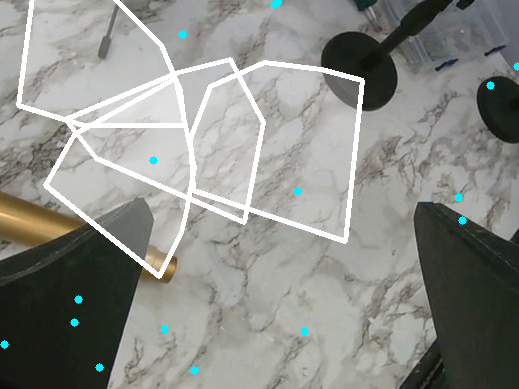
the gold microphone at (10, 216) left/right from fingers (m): left 0.220
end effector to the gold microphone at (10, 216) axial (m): 0.107
